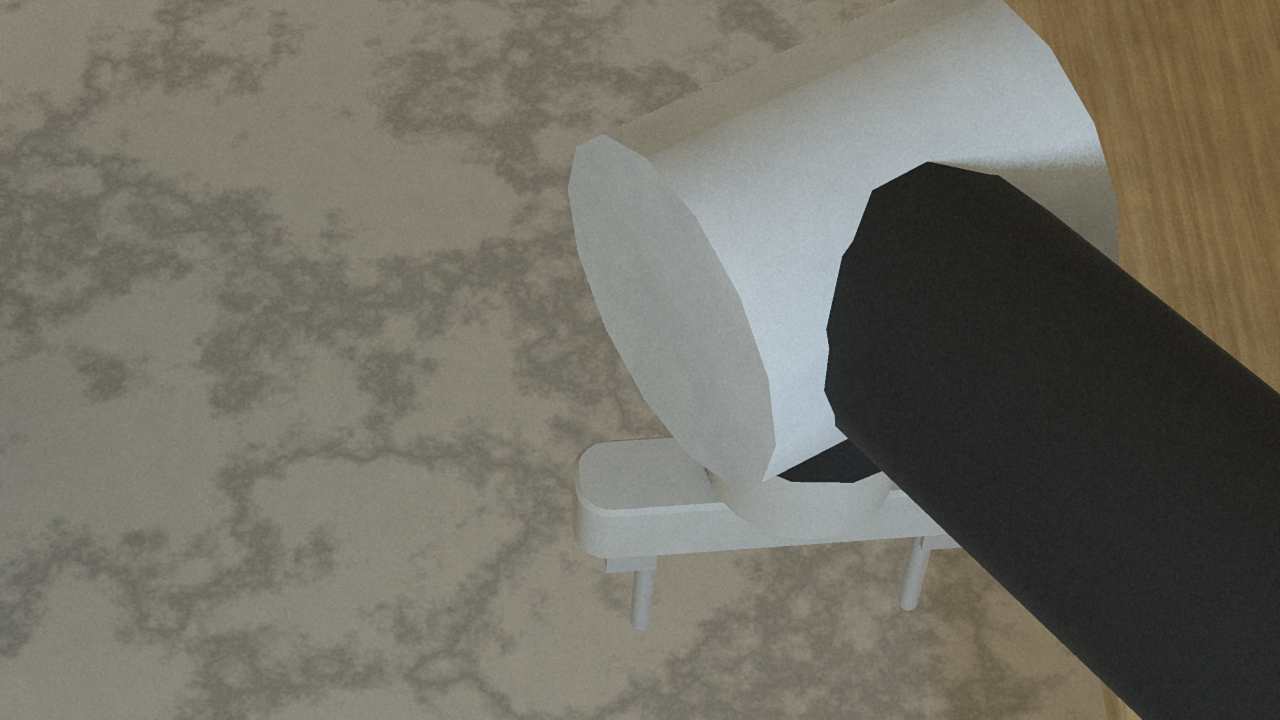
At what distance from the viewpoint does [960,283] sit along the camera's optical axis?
72.7 cm

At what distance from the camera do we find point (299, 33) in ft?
7.560

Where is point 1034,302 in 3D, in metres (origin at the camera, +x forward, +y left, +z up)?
(0.716, -0.099, 0.014)

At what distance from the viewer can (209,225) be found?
2176 millimetres

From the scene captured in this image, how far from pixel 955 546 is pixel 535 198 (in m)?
1.272

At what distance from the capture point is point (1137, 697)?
0.678m

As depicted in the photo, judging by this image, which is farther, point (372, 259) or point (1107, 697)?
point (372, 259)

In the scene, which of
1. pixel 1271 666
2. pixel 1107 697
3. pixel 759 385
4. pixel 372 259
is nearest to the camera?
pixel 1271 666

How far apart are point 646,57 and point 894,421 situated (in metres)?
1.576

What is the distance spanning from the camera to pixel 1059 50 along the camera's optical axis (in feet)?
4.643

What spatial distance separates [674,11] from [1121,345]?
164.6 cm

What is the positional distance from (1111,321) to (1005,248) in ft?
0.128

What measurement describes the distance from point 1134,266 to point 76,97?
116.2cm

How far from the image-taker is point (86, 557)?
1.984m

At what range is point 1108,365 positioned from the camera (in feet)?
2.283

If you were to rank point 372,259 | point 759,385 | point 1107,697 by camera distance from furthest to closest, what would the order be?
point 372,259 → point 1107,697 → point 759,385

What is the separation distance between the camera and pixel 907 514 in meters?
0.914

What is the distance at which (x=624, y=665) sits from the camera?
1.929 meters

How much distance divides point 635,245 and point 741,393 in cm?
5.4

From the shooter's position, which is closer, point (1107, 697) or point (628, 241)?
point (628, 241)

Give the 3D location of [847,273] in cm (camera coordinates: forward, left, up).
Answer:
(74.8, -5.4, 2.3)

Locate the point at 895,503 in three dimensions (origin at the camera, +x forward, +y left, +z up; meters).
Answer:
(0.908, -0.081, -0.046)
